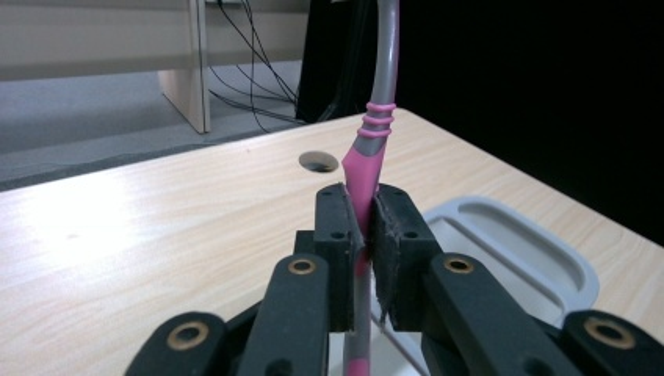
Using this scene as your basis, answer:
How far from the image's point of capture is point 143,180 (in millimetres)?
334

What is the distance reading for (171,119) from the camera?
173.7 cm

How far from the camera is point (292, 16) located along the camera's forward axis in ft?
5.080

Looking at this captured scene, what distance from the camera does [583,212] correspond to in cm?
41.4

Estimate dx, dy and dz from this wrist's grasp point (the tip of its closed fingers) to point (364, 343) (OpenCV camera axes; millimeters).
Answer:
(-2, 36, -21)

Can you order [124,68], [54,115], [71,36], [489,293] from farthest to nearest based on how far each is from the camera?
[54,115] > [124,68] > [71,36] > [489,293]

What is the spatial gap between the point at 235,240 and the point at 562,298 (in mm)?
234

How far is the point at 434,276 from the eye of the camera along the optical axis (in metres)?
0.068

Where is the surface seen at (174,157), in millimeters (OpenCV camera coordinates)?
(-173, -33, 375)

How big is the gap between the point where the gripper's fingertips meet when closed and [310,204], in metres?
0.240

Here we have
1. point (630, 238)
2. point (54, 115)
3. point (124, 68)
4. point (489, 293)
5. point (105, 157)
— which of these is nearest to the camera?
point (489, 293)

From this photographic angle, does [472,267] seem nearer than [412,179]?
Yes

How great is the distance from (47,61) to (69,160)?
38.6 centimetres

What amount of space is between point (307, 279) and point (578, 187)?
94.0cm

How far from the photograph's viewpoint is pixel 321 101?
61.53 inches

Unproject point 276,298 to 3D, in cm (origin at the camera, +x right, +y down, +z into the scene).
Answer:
(-1.0, 2.0, 6.0)

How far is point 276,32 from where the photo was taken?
1548mm

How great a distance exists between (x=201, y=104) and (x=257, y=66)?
0.524 meters

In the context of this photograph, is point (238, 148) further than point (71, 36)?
No

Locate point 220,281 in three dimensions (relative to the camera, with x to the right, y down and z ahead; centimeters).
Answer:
(-8.4, 7.1, 25.6)

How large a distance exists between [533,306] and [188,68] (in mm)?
1553

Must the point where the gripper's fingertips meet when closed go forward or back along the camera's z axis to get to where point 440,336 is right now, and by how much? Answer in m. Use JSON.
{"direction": "back", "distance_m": 0.044}

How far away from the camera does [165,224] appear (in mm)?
292

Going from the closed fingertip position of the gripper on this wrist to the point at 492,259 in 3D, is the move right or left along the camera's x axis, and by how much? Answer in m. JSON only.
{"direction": "right", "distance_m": 0.070}

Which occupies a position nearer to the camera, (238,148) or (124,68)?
(238,148)

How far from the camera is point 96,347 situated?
20.3 cm

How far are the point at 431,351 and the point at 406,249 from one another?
0.071ft
